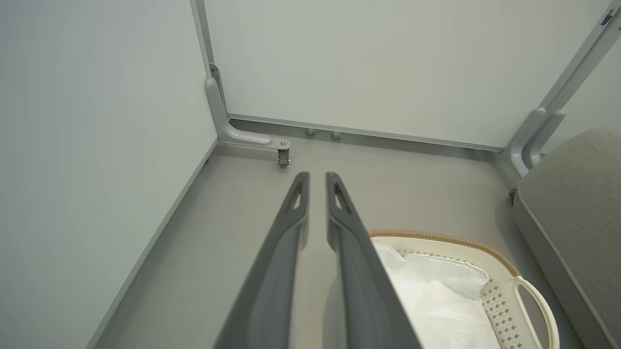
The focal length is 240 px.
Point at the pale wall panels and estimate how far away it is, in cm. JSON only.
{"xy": [340, 62], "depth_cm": 62.9}
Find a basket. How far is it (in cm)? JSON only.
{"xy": [436, 237], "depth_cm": 41.2}
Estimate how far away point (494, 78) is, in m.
0.619
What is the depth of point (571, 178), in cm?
44.1
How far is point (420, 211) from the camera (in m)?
0.641
